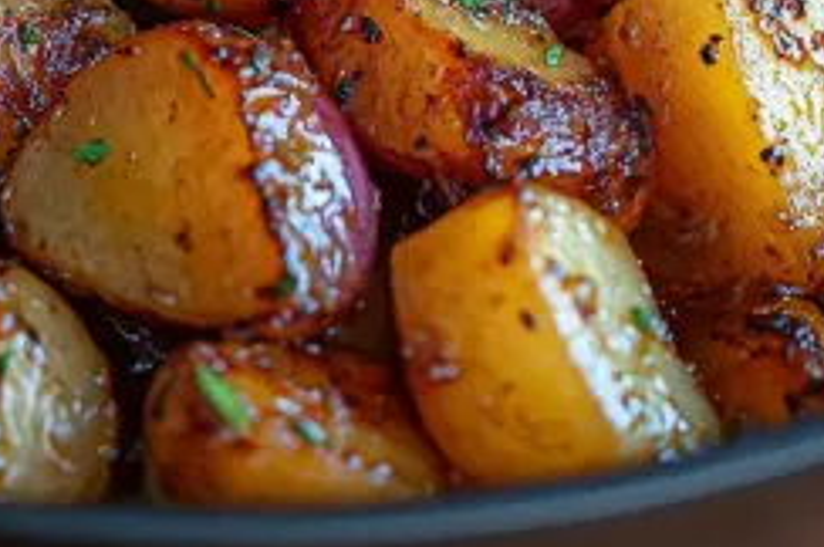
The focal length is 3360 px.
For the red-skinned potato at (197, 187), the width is 33mm.
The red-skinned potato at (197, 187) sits 366mm from the camera.
